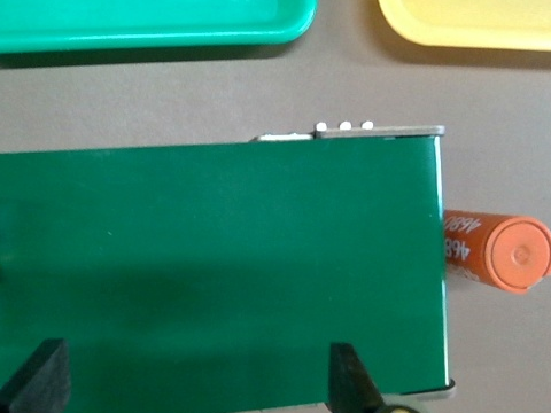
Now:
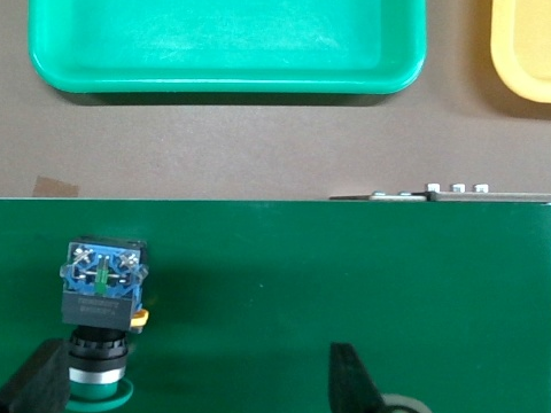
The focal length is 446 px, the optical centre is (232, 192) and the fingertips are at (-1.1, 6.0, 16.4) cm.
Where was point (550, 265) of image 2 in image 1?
[434, 197]
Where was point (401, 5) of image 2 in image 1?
out of view
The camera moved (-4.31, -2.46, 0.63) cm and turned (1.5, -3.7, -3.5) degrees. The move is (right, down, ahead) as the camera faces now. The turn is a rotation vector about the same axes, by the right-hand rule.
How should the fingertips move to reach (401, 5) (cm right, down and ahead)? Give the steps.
In image 1: out of view, so can't triangulate
Depth ~ 29.5 cm
Right of the camera ~ 11.3 cm
Down from the camera ~ -12.5 cm
From the fingertips = (right, down, depth) - fingertips = (11.3, -12.5, 29.5) - (-1.1, 6.0, 16.4) = (12.4, -18.5, 13.1) cm
If I closed now, would that point be between the fingertips? no
